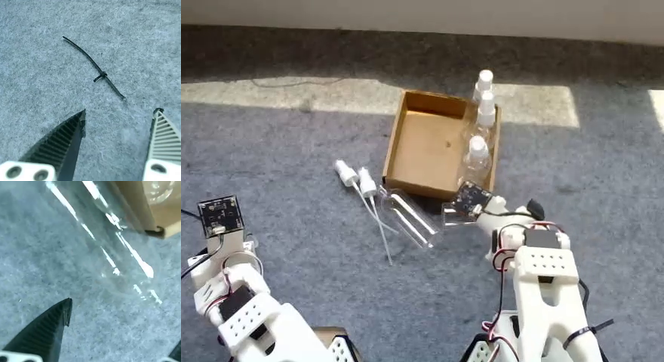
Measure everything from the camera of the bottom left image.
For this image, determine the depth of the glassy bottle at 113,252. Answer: about 13.2 cm
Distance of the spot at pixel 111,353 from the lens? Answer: about 15.6 cm
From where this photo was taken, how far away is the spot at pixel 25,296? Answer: about 12.5 cm
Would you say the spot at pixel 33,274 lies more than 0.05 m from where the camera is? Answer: yep
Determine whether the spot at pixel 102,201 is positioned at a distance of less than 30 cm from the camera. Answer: yep
